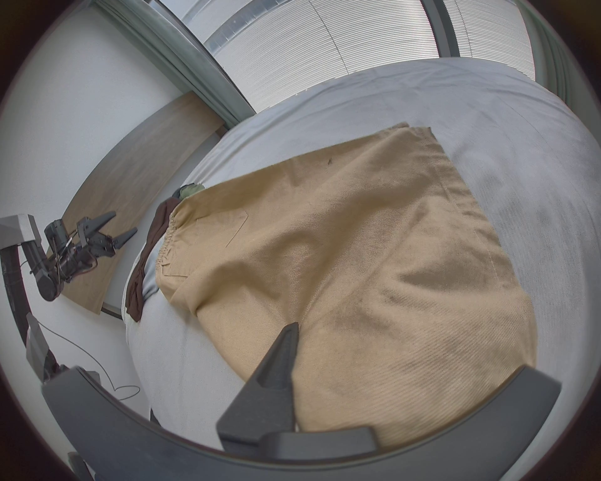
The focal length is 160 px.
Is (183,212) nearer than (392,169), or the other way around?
(392,169)

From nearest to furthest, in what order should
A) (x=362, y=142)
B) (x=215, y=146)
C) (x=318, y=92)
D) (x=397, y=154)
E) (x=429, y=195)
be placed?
(x=429, y=195)
(x=397, y=154)
(x=362, y=142)
(x=318, y=92)
(x=215, y=146)

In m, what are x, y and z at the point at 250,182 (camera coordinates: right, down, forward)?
(-0.081, -0.096, 0.252)

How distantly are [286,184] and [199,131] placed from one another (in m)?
1.169

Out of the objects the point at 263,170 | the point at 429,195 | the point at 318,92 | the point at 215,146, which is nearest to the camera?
the point at 429,195

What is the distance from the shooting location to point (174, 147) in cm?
76.9

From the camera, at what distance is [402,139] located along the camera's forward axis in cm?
15.1

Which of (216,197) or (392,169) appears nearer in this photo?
(392,169)

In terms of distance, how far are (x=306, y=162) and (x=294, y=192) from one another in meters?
0.050

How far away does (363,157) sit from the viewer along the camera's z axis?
0.482 ft

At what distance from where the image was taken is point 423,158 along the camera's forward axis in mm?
139

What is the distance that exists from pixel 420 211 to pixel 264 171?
0.219 meters

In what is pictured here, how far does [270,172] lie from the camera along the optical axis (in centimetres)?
24.3

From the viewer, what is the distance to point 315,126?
0.309 metres

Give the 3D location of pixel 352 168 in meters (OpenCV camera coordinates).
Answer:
(0.050, -0.069, 0.143)

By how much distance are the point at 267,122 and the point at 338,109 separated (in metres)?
0.375

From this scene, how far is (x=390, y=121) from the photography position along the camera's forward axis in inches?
7.86

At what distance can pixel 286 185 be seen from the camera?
0.235 metres

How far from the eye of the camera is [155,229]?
0.421m

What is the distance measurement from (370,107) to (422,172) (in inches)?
8.98

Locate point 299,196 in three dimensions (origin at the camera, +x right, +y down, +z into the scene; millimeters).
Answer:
(-2, -59, 212)

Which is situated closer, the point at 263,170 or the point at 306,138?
the point at 263,170

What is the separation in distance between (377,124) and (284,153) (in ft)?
0.592
